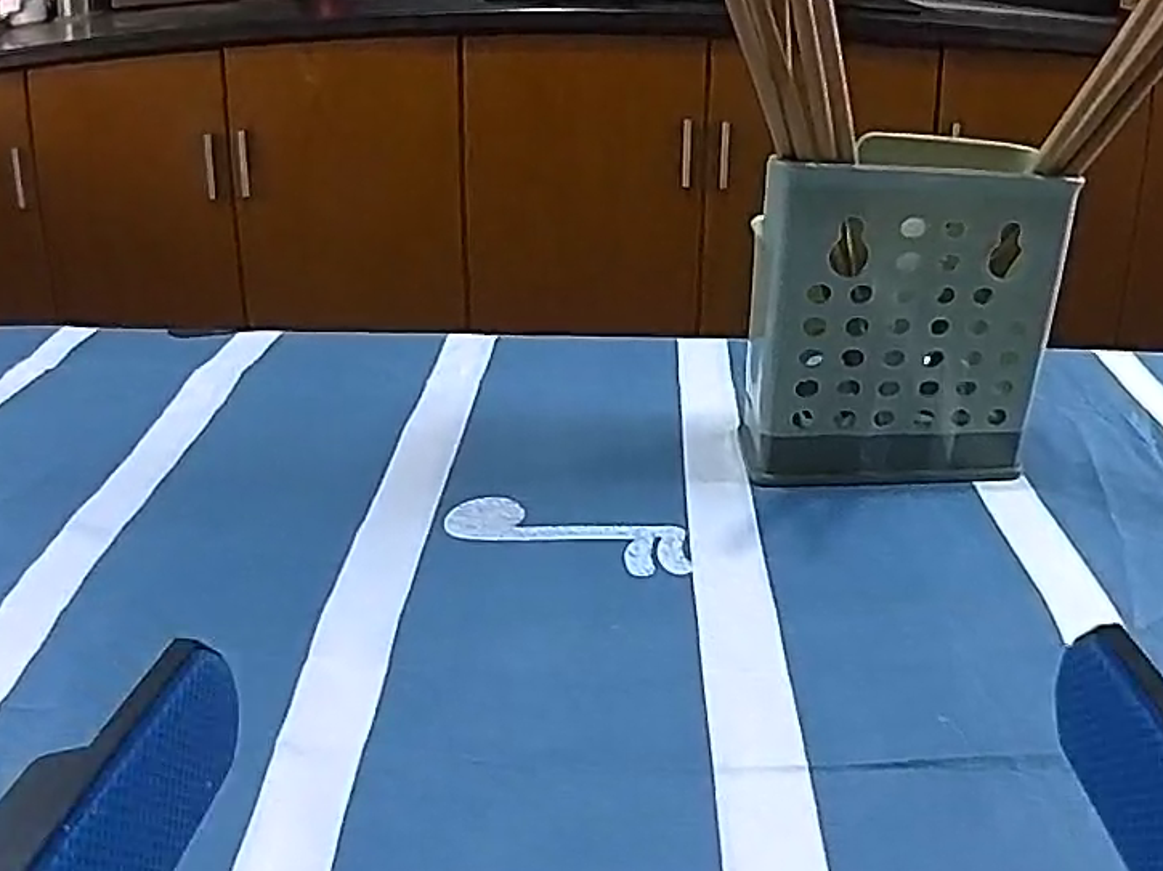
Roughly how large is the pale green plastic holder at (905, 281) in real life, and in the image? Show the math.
Physical size ≈ 15.5 cm
Edge pixels: (895, 481), (922, 135)
Apparent size = √((922 - 895)² + (481 - 135)²) = 347 px
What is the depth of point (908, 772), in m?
0.269
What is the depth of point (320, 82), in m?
1.419
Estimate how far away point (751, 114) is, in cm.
150.1
